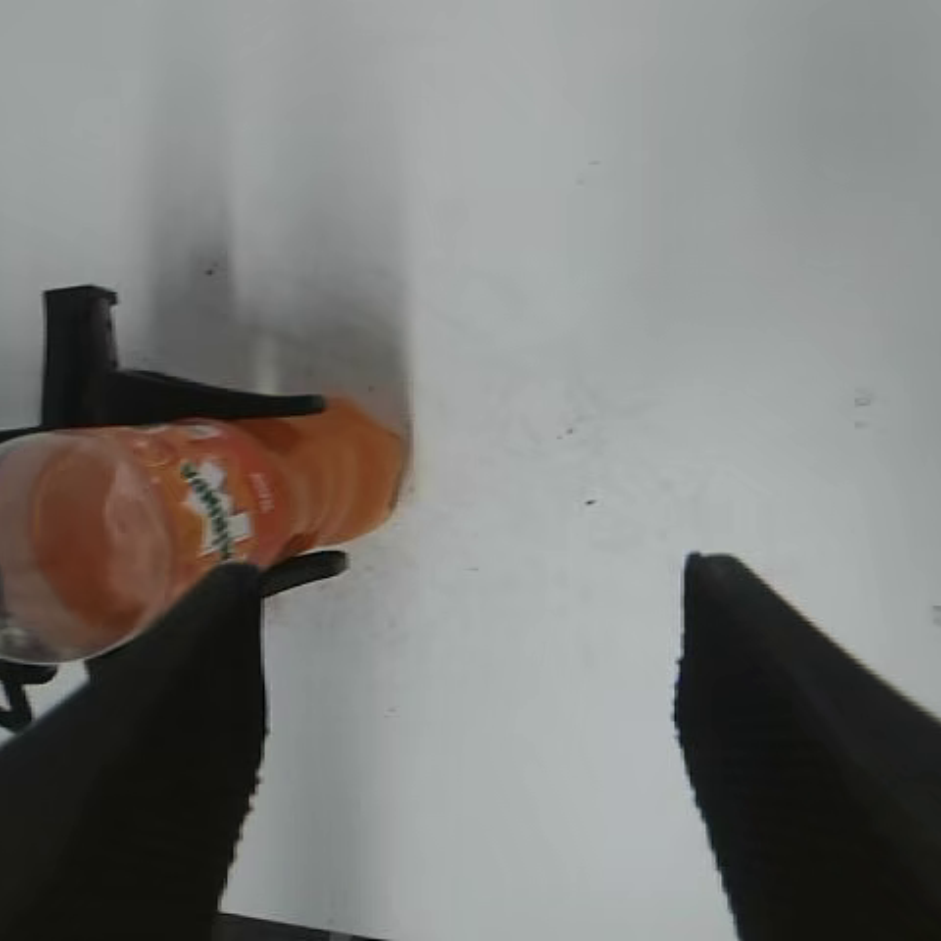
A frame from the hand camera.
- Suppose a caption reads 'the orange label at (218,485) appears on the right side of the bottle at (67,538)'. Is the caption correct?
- Yes.
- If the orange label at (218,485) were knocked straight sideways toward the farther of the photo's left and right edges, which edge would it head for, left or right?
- Right.
